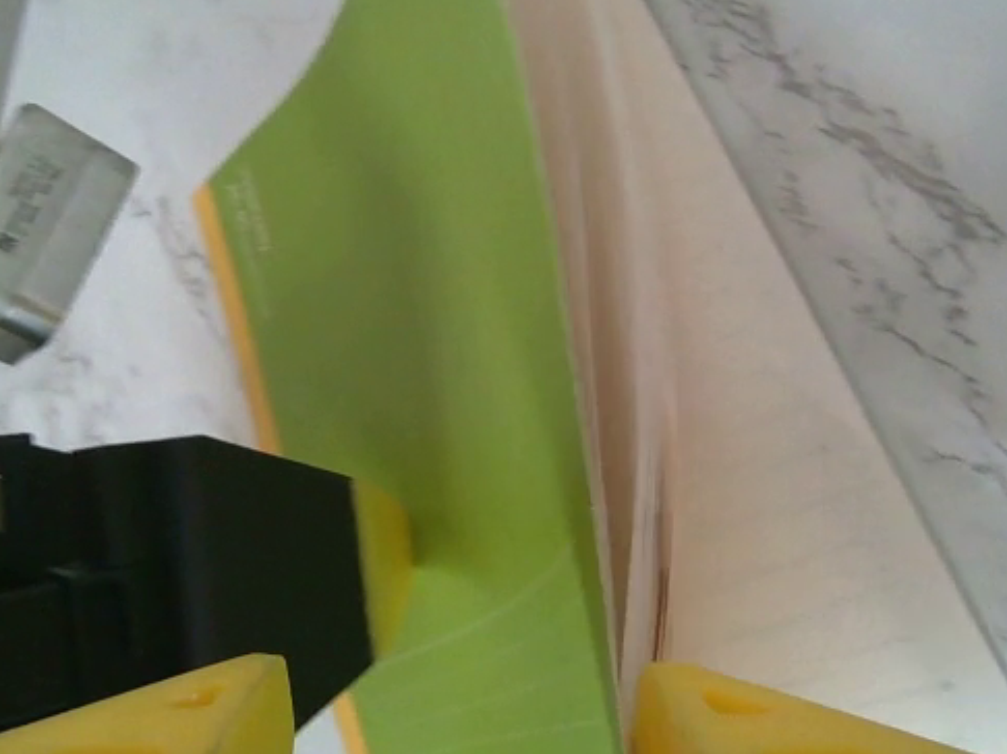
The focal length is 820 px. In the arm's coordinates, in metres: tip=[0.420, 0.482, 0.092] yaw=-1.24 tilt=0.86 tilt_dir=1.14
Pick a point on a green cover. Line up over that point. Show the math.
Green cover: at (386, 206)
Going straight down, the gripper lands at: (725, 606)
Offset right in the picture ≈ -0.081 m
Offset up in the picture ≈ 0.091 m
Picture right, in the arm's axes = (cos(yaw), sin(yaw)) = (cos(-1.24), sin(-1.24)) = (0.325, -0.946)
Picture up, in the arm's axes = (-sin(yaw), cos(yaw)) = (0.946, 0.325)
Move = offset right × picture right + offset up × picture up = -0.081 × (0.325, -0.946) + 0.091 × (0.946, 0.325) = (0.060, 0.106) m
Target = tip + move = (0.420, 0.482) + (0.060, 0.106) = (0.480, 0.588) m
Distance to move = √(0.060² + 0.106²) = 0.122 m
Already lined up (within 0.02 m)? 0.122 ≥ 0.02, so no
